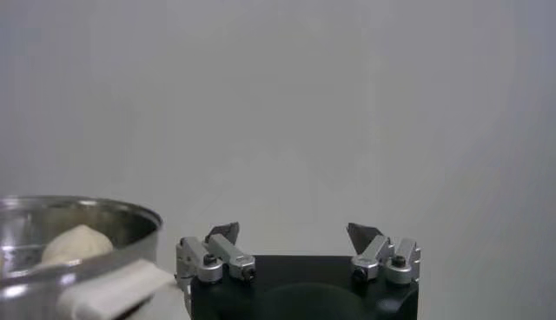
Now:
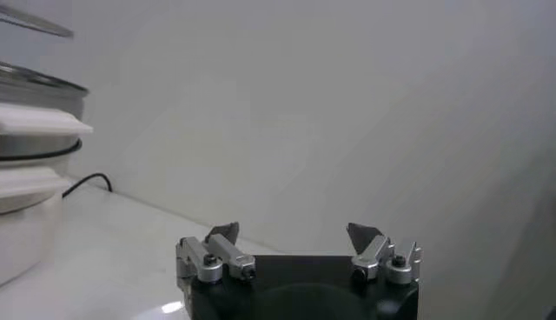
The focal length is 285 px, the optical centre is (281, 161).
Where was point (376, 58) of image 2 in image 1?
[436, 115]
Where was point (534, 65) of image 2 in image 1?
out of view
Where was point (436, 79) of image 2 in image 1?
[513, 125]
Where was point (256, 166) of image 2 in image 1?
[325, 246]
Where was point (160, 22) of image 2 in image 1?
[208, 117]
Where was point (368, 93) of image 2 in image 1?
[435, 152]
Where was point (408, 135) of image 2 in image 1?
[494, 191]
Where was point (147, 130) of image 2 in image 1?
[209, 221]
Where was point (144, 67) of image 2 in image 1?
[199, 161]
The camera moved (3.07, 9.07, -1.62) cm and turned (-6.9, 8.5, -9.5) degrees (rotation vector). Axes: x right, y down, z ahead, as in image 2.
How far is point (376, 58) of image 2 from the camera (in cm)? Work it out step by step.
In image 1: (436, 115)
Lens distortion: small
Corrected for the turn = (436, 115) rotated by (6.9, -8.5, 9.5) degrees = (395, 105)
Shift in y = 105 - 58 = 47 px
Pixels from centre = 105 - 161 = -56 px
Depth = (focal length * move down - pixels from centre * move ahead) / shift = (285 * 9.07 - (-56) * (-1.62)) / 47 = (2584.95 - 90.72) / 47 = 2494.23 / 47 = 53.1 cm
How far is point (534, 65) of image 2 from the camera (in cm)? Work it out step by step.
In image 1: out of view, so can't triangulate
Estimated depth ≈ 48.4 cm
